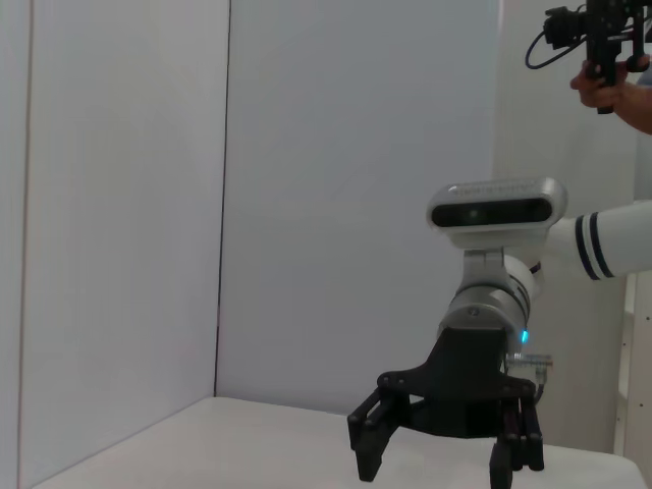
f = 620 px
The real-world distance between the bench at column 235, row 448 and the spot at column 394, row 202 is approximately 39.0 centimetres.
Of the spot at column 317, row 436 and the spot at column 239, row 381, the one nearer the lens is the spot at column 317, row 436.
The bench at column 235, row 448 is at a depth of 75.1 centimetres.
The Euclidean distance from the spot at column 277, row 28 to the spot at column 115, row 309 measures 45.3 centimetres.
